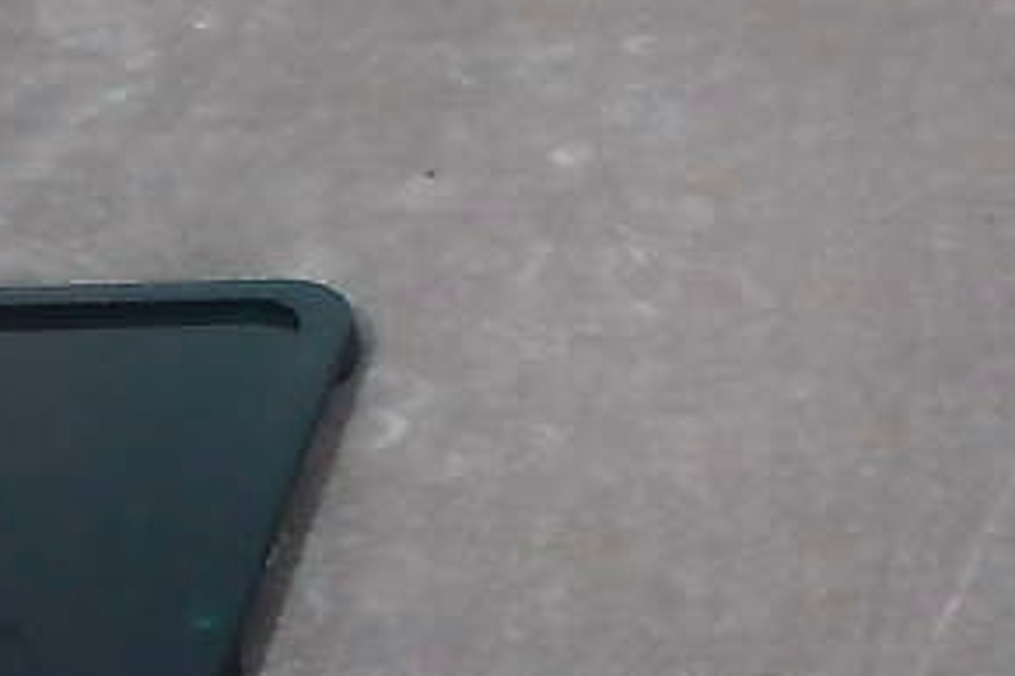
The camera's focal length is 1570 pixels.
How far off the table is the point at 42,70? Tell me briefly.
It's 0.000 m up.
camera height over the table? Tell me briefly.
The camera is at 0.207 m.
